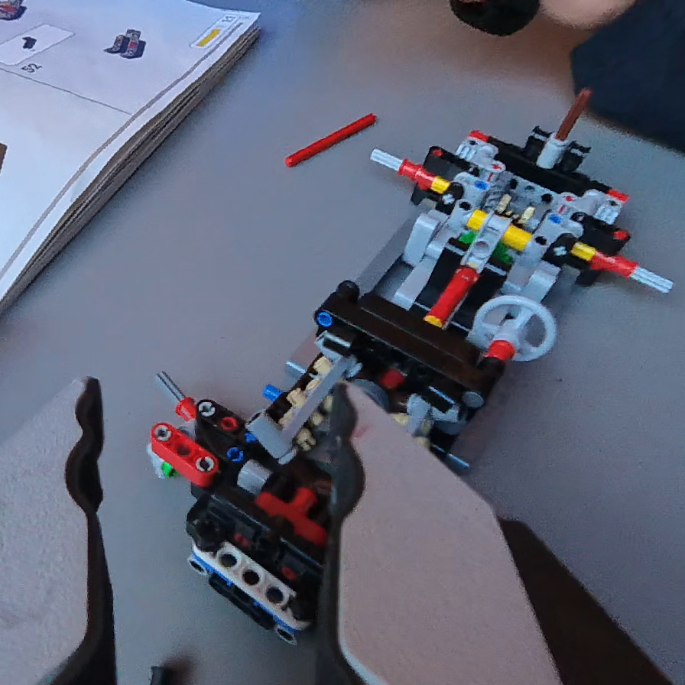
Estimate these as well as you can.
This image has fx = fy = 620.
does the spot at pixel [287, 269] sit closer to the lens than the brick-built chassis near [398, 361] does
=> no
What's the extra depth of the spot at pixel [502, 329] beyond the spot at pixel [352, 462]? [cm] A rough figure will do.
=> approximately 10 centimetres
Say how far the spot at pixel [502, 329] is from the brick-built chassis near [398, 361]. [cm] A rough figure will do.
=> approximately 3 centimetres
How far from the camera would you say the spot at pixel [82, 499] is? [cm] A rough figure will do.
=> approximately 9 centimetres
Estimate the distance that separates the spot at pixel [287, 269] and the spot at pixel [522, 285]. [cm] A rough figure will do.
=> approximately 9 centimetres
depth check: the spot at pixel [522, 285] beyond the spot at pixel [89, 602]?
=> yes
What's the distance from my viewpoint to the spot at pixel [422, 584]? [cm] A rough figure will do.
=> approximately 8 centimetres
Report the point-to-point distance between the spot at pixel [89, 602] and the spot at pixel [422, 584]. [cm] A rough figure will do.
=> approximately 4 centimetres
